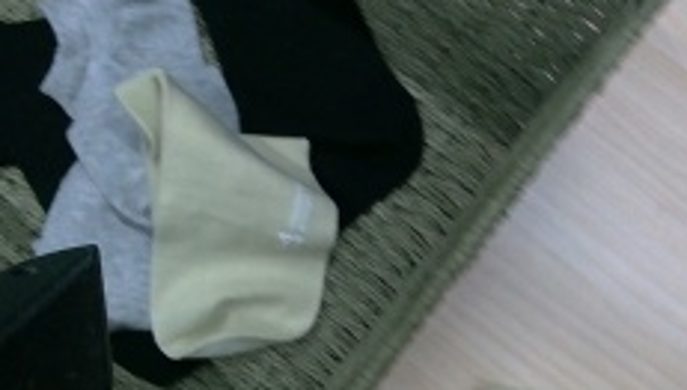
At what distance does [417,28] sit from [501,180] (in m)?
0.152

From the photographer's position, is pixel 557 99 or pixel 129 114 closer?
pixel 557 99

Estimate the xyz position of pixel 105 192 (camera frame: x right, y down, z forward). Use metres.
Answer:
(-0.104, -0.001, 0.284)

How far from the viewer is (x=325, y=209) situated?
0.284m

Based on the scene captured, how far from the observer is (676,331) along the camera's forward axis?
304 mm

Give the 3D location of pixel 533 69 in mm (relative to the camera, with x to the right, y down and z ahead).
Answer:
(91, -59, 309)

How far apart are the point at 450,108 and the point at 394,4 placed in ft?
0.199

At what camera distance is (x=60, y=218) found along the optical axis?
11.36 inches

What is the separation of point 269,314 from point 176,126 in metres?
0.093

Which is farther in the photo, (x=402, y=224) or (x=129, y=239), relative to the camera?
(x=402, y=224)

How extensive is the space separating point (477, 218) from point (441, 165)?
0.121 m

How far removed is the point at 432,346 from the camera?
0.303 meters

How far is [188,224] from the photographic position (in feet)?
0.915

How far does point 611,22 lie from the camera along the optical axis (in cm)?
24.0

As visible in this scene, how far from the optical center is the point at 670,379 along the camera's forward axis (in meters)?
0.299

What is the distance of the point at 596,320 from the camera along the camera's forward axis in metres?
0.305

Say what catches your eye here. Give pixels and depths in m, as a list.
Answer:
- pale yellow sock [227,230]: 0.282 m
- grey sock [108,37]: 0.307 m
- black sock [304,37]: 0.321 m

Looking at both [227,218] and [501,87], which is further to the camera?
[501,87]
